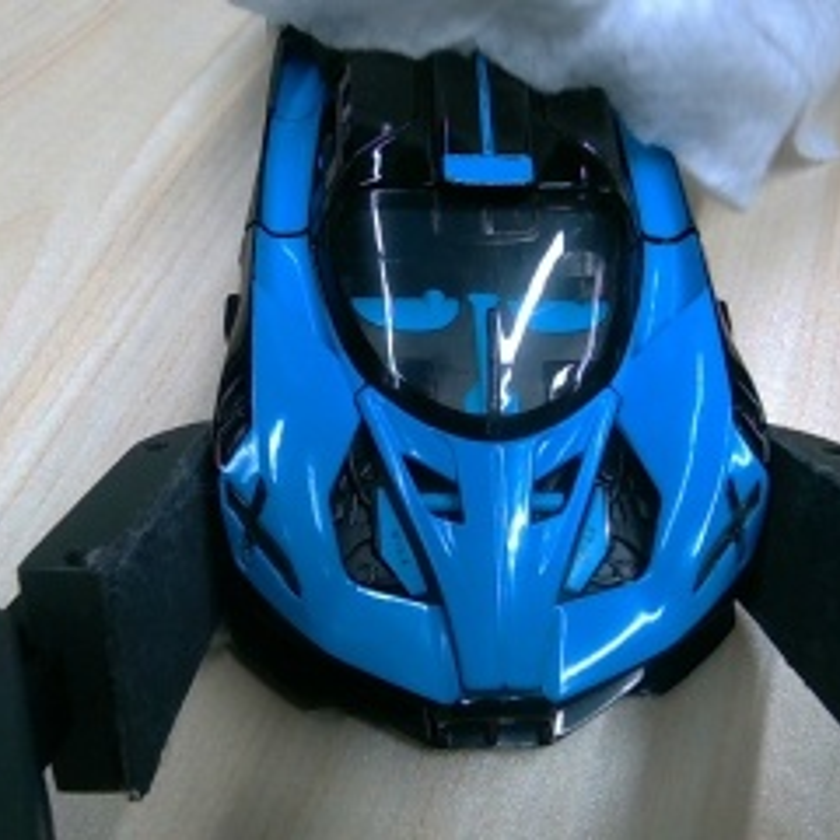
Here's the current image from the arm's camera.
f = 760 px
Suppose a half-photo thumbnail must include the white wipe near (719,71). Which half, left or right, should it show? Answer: Right.
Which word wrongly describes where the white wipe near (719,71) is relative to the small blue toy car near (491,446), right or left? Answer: Left.
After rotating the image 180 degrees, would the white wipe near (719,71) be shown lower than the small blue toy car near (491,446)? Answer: Yes.
